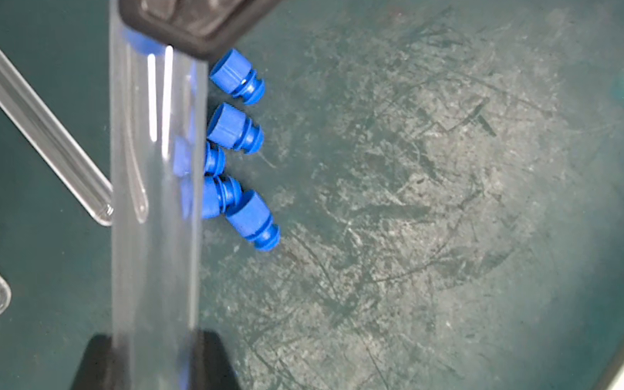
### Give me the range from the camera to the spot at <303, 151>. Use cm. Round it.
22 cm

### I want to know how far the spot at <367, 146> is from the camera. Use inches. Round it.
9 in

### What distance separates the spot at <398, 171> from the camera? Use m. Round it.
0.24 m

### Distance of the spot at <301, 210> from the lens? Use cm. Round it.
23 cm

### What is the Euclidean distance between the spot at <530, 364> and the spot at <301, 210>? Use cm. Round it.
11 cm

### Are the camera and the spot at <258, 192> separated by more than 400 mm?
no

